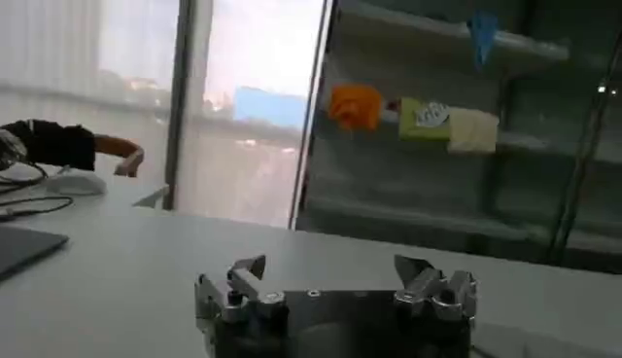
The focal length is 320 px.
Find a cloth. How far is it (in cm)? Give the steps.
Position in the image: (473, 124)
Edge pixels: (472, 151), (474, 110)
Size in pixels = sqrt((474 - 472)^2 + (151 - 110)^2) = 41 px
Physical size ≈ 15.1 cm
Depth = focal length * physical size / size in pixels = 320 * 15.1 / 41 = 117.9 cm
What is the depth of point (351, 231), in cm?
158.3
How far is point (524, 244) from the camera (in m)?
1.431
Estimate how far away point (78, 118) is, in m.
1.705
